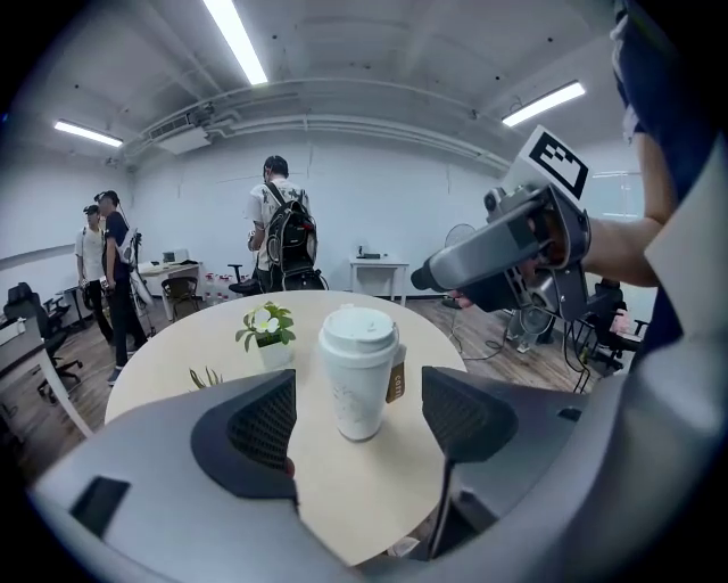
- Where along the depth axis is the point at (360, 371), counting from the camera? Reply in plain English.
- As far as I can tell, the point at (360, 371) is 0.15 m from the camera.
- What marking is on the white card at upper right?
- A black-and-white square marker pattern
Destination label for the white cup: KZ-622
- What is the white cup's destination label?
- The white cup's destination label is KZ-622.
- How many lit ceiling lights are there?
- Three
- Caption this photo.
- A gripper reaches toward a white lidded cup on a round table while people stand in the room behind.
